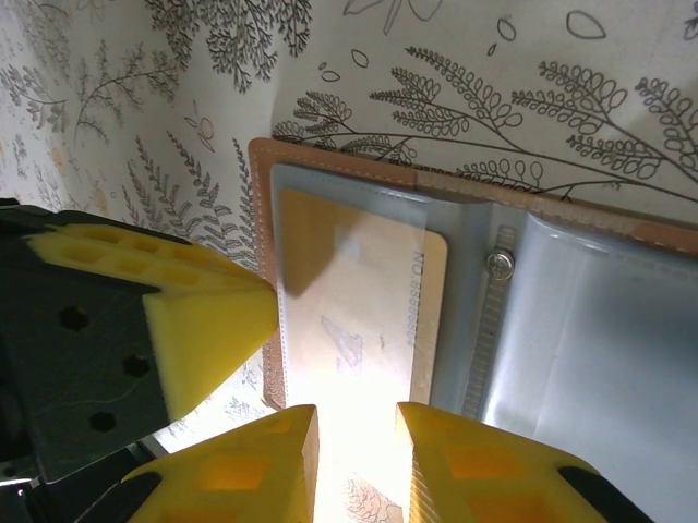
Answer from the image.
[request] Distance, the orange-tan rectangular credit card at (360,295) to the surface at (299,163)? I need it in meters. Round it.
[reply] Looks like 0.04 m.
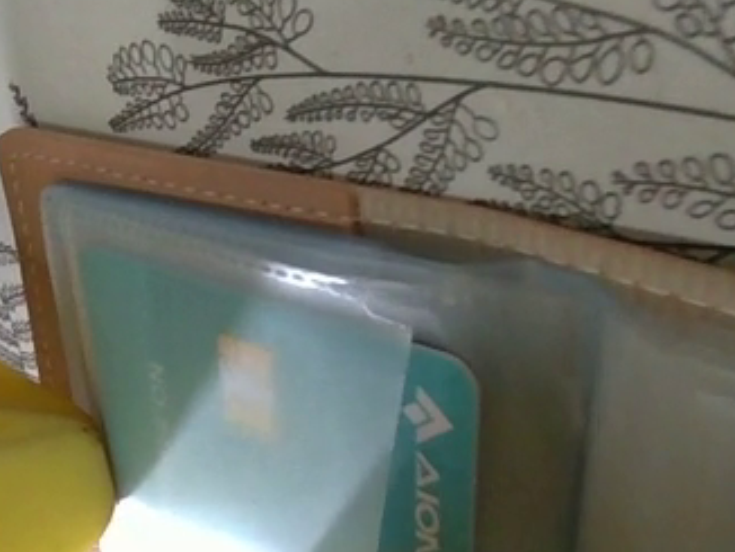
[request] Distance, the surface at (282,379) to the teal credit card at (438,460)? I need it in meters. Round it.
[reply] Looks like 0.02 m.
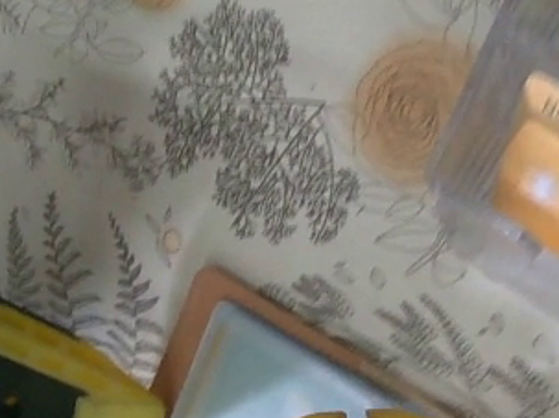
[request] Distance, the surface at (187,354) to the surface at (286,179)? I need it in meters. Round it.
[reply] Looks like 0.06 m.
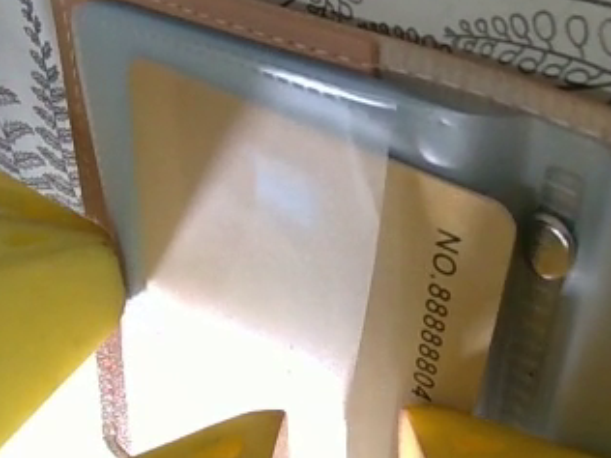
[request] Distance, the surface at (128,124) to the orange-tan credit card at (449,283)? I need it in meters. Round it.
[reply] Looks like 0.05 m.
